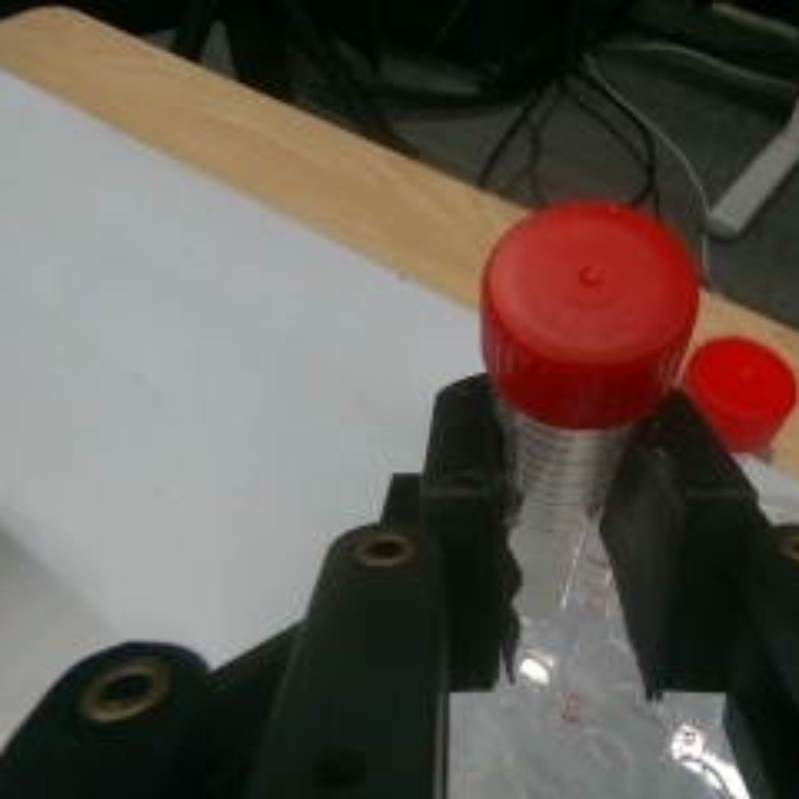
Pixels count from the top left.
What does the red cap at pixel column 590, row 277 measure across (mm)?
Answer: 17 mm.
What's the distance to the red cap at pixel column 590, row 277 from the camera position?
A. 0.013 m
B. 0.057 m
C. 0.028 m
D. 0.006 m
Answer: B. 0.057 m
